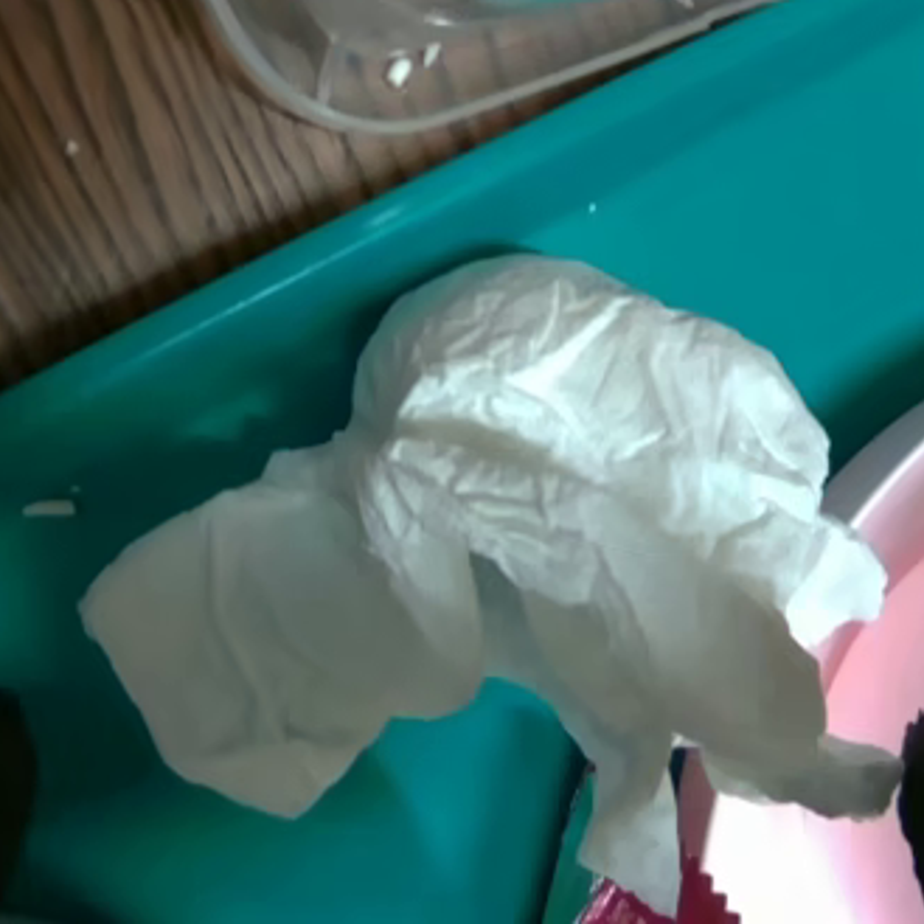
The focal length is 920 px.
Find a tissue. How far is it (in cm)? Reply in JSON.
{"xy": [554, 532], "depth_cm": 10.0}
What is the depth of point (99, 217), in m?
0.121
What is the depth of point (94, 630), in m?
0.102
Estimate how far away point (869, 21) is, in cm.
15.4
